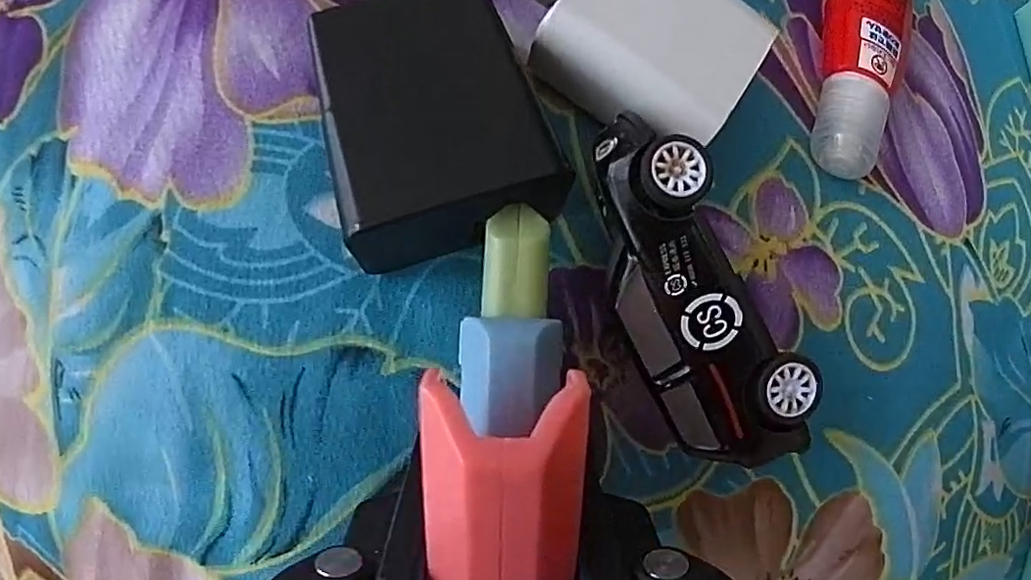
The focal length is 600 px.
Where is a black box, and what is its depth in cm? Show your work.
Position in the image: (435, 120)
Edge pixels: (327, 150), (530, 86)
Size in pixels = sqrt((530 - 327)**2 + (150 - 86)**2) = 213 px
Actual size ~ 3.8 cm
Distance from the camera = focal length * actual size / size in pixels = 600 * 3.8 / 213 = 10.7 cm
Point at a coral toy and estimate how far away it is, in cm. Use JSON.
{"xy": [504, 542], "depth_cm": 7.3}
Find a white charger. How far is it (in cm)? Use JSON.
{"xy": [656, 42], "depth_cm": 11.0}
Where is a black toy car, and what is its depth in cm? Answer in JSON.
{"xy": [710, 297], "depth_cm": 9.9}
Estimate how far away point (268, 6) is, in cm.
12.9
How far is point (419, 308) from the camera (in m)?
0.125
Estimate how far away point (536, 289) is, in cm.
9.7
